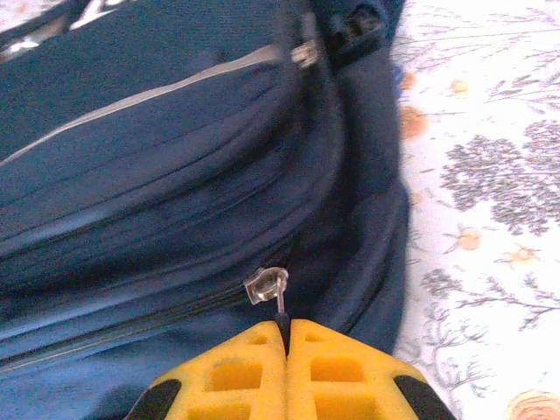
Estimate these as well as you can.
<question>Can you tell if the spot at (275, 169) is closer to the camera than the spot at (512, 374)? Yes or no?</question>
<answer>yes</answer>
<question>Determine whether the spot at (394, 60) is positioned farther from the camera than the spot at (510, 361). Yes or no?</question>
<answer>yes</answer>
<question>So how far away from us is the spot at (530, 171) in this picture? Use a full sentence.</question>
<answer>Looking through the camera, the spot at (530, 171) is about 8.6 inches away.</answer>
<question>Could you tell me how far apart the spot at (394, 60) and the spot at (231, 179) really are? Use a full sentence.</question>
<answer>The real-world distance between the spot at (394, 60) and the spot at (231, 179) is approximately 9.0 inches.</answer>
<question>What distance separates the spot at (480, 29) from the camera? Use a full sentence.</question>
<answer>The estimated depth of the spot at (480, 29) from the camera is 10.5 inches.</answer>
